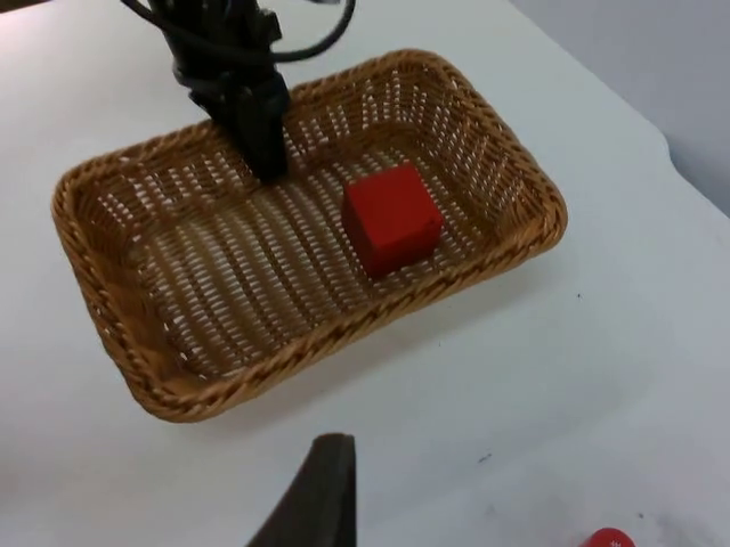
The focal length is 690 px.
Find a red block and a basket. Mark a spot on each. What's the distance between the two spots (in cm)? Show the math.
Red block: pixel (391, 217), depth ≈ 51.8 cm
Basket: pixel (221, 279), depth ≈ 55.2 cm
Gap in the image plane ≈ 14.1 cm
Depth gap = 55.2 − 51.8 = 3.4 cm
Distance = √(gap in the image plane² + depth gap²) = √(14.1² + 3.4²) = 14.5 cm
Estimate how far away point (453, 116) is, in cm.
58.2
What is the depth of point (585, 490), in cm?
50.2
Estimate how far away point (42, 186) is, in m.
0.612
